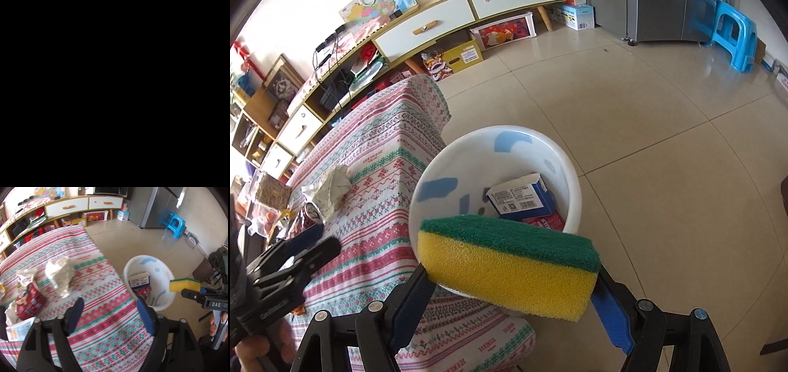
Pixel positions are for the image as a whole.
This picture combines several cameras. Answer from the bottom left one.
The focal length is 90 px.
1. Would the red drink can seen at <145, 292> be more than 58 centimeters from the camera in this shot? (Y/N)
N
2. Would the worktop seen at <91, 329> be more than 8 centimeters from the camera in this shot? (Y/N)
Y
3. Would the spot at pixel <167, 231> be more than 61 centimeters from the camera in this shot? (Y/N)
Y
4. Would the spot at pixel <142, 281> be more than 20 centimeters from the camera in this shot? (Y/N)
Y
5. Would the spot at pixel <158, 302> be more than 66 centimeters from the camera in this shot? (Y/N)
N
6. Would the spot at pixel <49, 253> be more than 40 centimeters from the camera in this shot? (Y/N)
N
